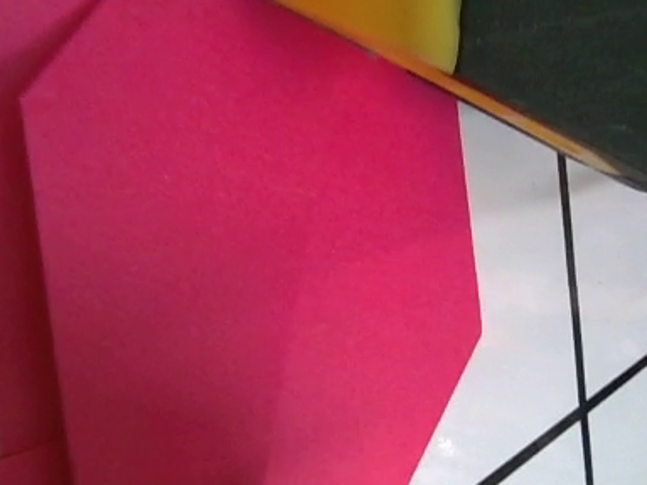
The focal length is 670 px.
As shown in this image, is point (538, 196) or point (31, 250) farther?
point (538, 196)

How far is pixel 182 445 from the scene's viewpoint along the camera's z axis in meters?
0.102

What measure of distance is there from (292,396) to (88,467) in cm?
3.5

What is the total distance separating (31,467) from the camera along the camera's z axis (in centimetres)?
8.9

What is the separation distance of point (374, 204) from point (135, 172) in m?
0.046

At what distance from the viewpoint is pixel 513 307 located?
154mm

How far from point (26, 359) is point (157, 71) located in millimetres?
43

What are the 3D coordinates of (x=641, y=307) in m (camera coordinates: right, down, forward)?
(0.098, 0.020, 0.197)

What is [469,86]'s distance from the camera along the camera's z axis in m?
0.082

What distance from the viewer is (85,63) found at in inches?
3.66

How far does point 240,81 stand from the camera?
10.8cm

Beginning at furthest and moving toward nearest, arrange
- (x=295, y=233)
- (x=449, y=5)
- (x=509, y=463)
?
(x=509, y=463), (x=295, y=233), (x=449, y=5)

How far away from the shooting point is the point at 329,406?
0.394 feet

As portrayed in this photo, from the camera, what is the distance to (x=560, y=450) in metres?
0.170

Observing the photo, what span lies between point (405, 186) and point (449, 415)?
5.1 cm

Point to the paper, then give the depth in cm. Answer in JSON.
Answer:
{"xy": [240, 303], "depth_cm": 10.8}

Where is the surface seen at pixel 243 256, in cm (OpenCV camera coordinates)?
(-1.3, 0.2, 10.9)

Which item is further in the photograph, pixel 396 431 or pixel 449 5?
pixel 396 431
